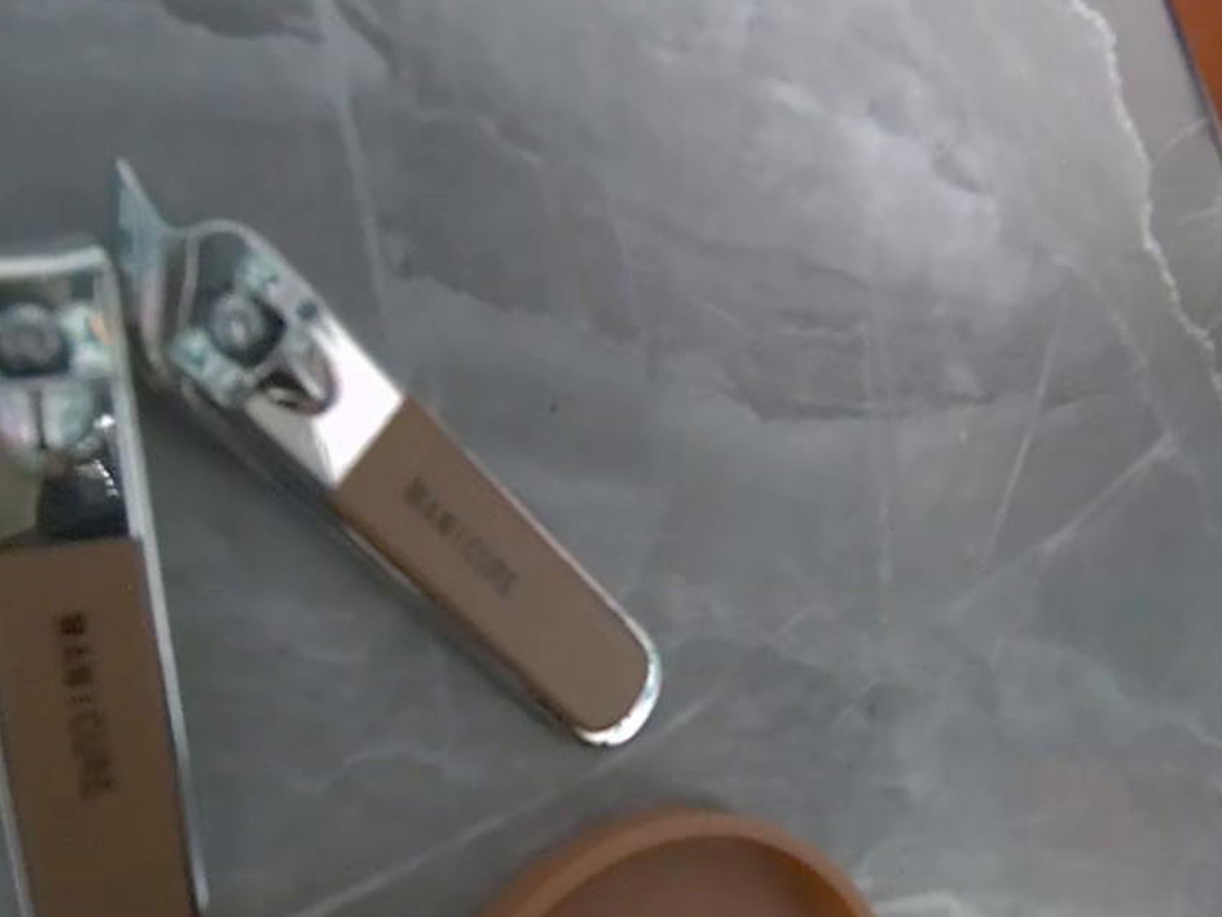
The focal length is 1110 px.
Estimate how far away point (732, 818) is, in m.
0.12
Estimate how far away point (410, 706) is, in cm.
9.7
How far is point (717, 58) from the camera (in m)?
0.11
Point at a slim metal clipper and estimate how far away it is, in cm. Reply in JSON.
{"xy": [248, 352], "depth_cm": 8.2}
